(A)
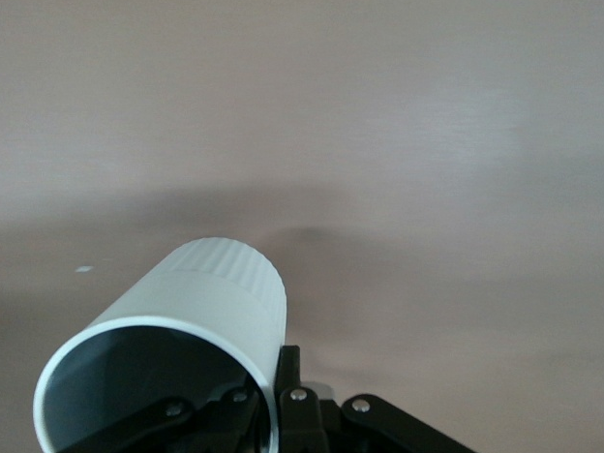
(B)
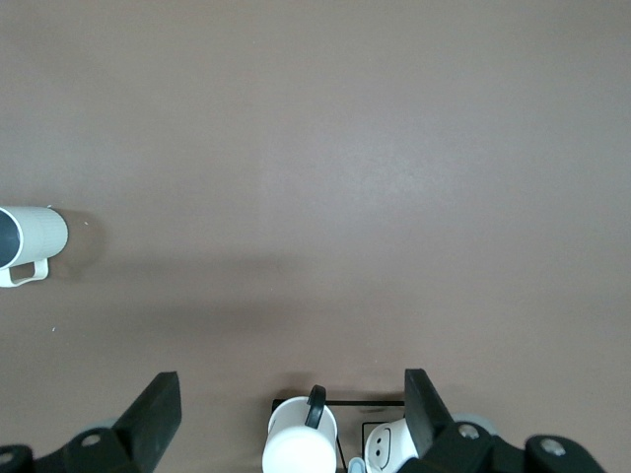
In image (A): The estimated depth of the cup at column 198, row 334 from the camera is 4.5 inches.
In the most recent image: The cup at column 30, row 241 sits 19.1 inches from the camera.
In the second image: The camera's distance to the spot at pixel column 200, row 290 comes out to 22.8 inches.
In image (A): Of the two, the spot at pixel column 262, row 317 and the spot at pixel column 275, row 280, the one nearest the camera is the spot at pixel column 262, row 317.
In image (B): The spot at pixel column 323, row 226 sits 22.4 inches from the camera.
